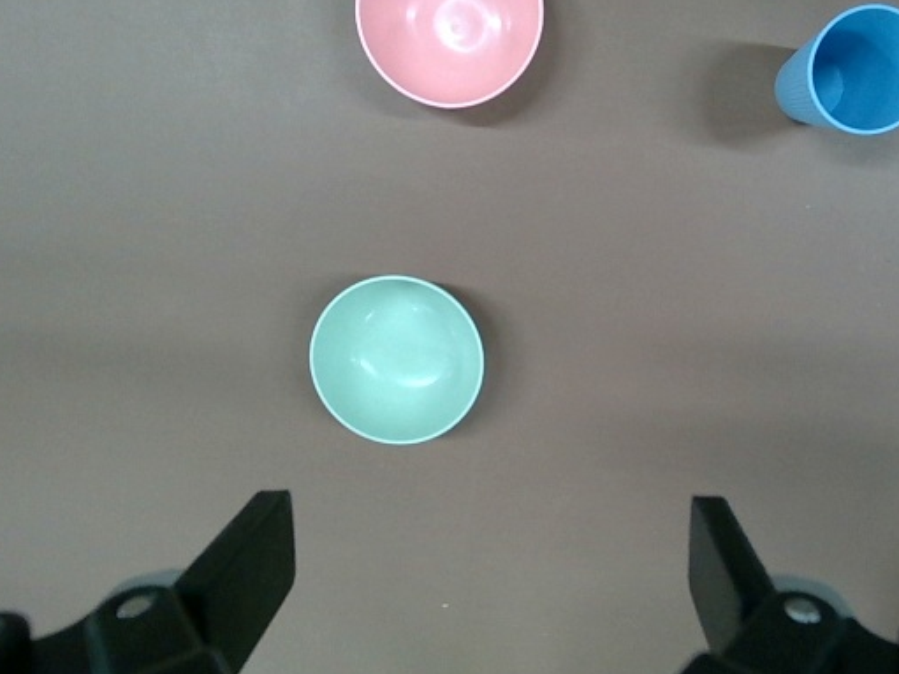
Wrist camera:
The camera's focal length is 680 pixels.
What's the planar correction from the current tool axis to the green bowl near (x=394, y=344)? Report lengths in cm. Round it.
11 centimeters left and 6 centimeters down
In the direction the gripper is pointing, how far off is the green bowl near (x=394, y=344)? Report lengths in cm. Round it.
41 centimeters
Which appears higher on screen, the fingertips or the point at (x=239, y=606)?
the fingertips
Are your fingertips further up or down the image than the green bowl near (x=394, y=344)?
down
